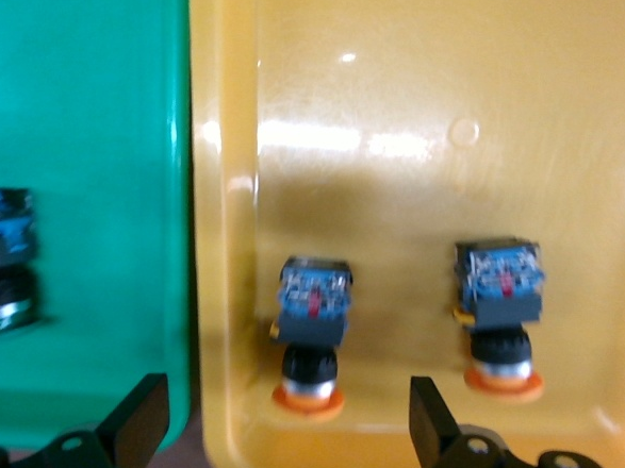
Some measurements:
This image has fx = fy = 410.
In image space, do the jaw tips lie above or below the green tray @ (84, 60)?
Below.
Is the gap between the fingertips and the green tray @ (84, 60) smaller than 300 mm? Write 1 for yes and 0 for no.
1
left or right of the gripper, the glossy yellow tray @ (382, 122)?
Right.
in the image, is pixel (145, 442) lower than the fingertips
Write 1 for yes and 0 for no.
1.
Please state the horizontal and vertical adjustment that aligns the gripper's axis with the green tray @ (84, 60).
11.1 cm left, then 14.5 cm up.
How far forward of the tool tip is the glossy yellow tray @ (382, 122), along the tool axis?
6.4 cm.
